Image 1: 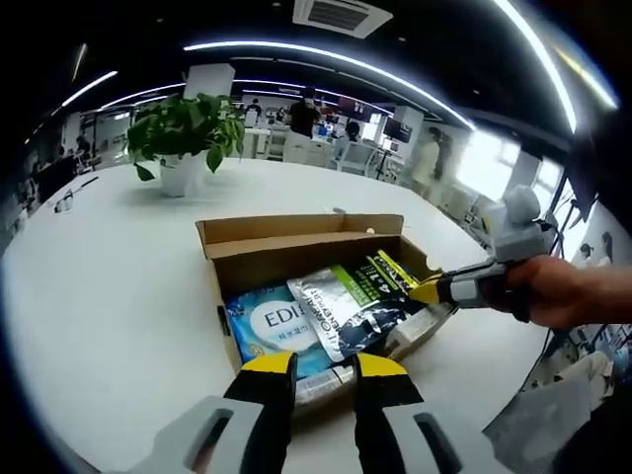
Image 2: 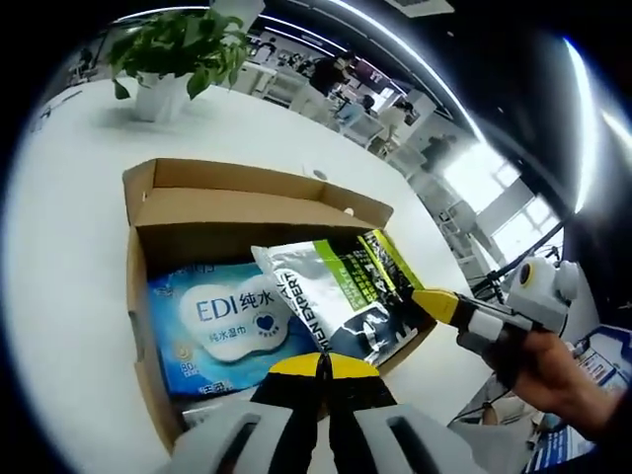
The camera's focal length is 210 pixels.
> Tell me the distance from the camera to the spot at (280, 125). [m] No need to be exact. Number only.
0.59
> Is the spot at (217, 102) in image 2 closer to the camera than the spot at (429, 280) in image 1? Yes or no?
no
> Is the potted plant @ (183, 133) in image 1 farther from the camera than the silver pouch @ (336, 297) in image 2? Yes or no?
yes
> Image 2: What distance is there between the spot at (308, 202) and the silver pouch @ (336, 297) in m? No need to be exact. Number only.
0.22
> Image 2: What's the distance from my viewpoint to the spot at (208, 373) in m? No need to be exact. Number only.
0.13
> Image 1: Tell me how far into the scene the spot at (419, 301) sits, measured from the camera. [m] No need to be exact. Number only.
0.25
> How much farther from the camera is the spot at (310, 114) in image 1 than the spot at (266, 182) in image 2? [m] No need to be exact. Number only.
1.92
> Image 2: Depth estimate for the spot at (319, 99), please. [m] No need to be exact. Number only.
2.12
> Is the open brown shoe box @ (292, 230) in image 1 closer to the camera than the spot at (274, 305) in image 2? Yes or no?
no
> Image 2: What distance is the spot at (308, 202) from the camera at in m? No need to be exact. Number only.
0.33
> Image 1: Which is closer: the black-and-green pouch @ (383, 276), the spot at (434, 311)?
spot at (434, 311)
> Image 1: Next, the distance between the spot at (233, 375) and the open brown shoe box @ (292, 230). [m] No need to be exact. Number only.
0.28
